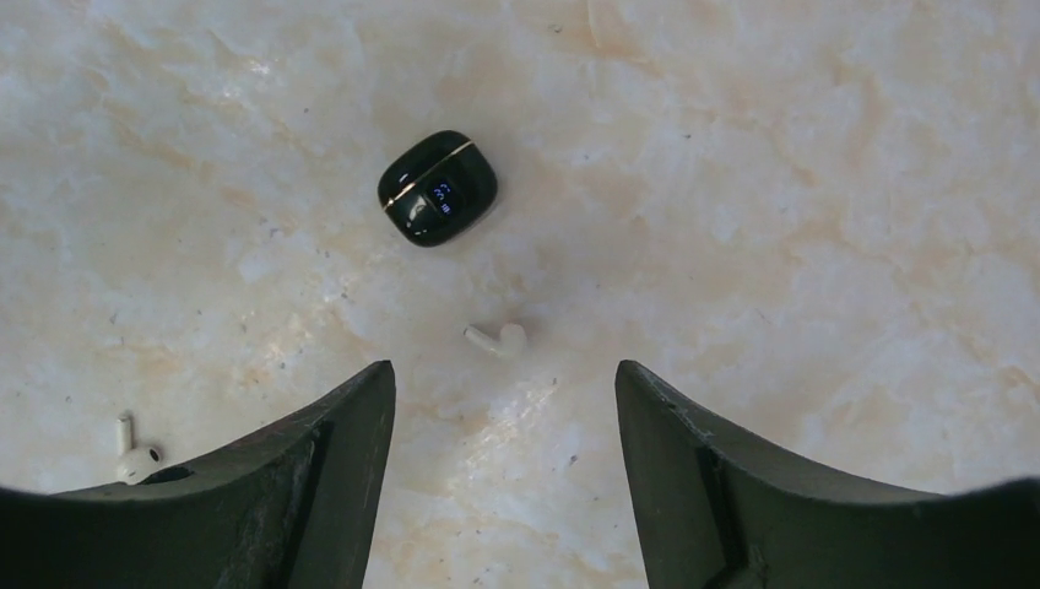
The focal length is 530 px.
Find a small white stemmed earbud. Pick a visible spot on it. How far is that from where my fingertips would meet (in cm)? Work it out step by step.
Where the fingertips would meet: pixel (506, 371), depth ≈ 14.9 cm
Small white stemmed earbud: pixel (507, 346), depth ≈ 27.6 cm
Ahead = object depth - fingertip depth = 27.6 - 14.9 = 12.7 cm
Right of the fingertips ≈ -0.3 cm
Down from the fingertips ≈ 0.5 cm
Distance = √(ahead² + right² + down²) = √(12.7² + (-0.3)² + 0.5²) = 12.7 cm
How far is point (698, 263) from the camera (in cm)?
28.2
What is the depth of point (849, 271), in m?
0.290
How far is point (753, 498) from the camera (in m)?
0.065
